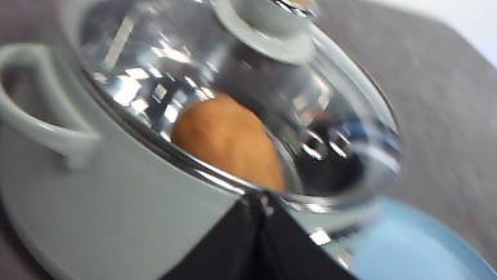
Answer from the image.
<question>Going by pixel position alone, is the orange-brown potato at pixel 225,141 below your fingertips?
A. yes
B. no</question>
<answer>B. no</answer>
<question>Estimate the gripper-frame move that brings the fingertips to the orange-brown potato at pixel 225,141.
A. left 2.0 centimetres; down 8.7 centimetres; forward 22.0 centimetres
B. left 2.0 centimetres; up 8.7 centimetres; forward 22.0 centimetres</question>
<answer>A. left 2.0 centimetres; down 8.7 centimetres; forward 22.0 centimetres</answer>
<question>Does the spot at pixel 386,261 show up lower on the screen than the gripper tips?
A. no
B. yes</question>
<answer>B. yes</answer>
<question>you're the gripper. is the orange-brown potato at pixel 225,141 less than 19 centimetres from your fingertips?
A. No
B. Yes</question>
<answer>A. No</answer>
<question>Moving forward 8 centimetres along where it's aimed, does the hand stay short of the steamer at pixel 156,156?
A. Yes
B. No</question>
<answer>A. Yes</answer>
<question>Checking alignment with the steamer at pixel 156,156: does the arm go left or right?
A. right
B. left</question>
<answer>B. left</answer>
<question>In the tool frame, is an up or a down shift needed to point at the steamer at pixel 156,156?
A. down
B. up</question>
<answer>A. down</answer>
